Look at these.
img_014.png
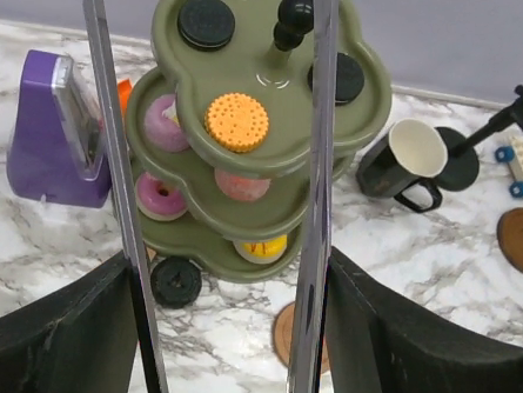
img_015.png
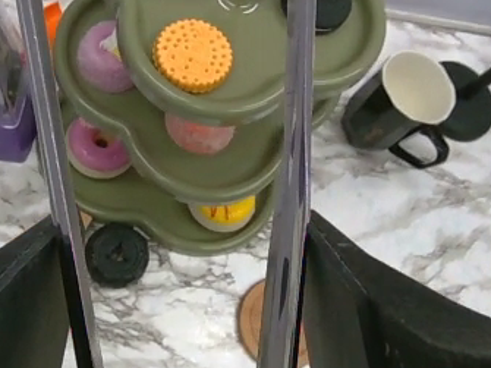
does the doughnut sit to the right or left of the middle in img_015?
left
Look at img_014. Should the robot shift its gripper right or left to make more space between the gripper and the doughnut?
right
